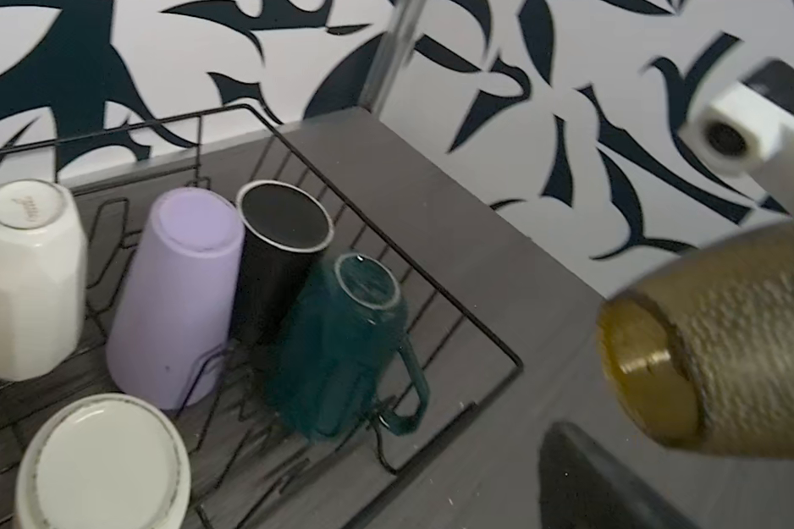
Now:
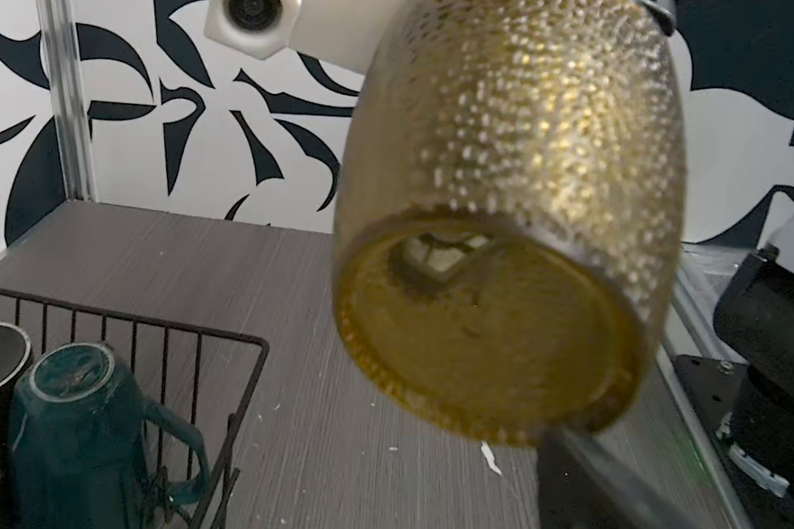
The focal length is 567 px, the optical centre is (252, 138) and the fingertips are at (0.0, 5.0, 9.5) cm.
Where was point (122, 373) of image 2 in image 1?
[400, 309]
